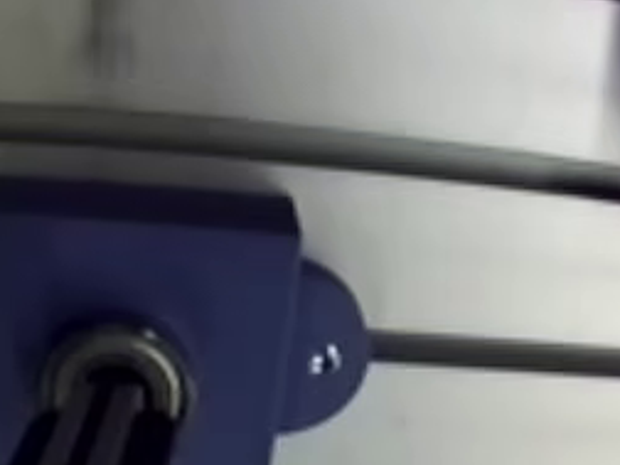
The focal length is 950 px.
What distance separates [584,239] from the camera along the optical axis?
0.233 m

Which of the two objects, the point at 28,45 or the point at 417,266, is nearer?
the point at 28,45

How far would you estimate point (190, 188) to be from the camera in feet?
0.711

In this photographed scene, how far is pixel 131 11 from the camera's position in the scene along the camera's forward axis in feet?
0.662

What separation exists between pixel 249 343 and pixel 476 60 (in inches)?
3.25

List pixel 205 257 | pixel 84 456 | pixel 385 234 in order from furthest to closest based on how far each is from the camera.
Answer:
pixel 385 234, pixel 205 257, pixel 84 456

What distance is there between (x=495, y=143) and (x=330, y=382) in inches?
2.73

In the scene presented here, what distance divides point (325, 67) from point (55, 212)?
68mm

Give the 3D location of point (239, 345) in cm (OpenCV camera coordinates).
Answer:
(-1.5, 2.5, 20.6)

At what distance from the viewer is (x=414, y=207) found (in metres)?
0.226

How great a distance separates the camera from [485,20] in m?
0.210

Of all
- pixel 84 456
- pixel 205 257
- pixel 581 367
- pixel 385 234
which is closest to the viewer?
pixel 84 456

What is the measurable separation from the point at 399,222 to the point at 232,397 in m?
0.058

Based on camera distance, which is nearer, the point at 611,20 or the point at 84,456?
the point at 84,456

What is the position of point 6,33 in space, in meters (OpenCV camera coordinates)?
(-0.067, -0.046, 0.200)

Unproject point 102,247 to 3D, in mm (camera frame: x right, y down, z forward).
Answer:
(-44, 3, 196)

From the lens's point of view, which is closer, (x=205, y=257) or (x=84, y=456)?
(x=84, y=456)

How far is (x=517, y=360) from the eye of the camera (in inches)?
9.80

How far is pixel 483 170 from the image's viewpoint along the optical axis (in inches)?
9.09

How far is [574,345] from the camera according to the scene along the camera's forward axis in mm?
250

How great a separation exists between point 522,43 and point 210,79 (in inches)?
2.84

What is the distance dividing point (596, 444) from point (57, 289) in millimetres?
156

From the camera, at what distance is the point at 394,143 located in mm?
226
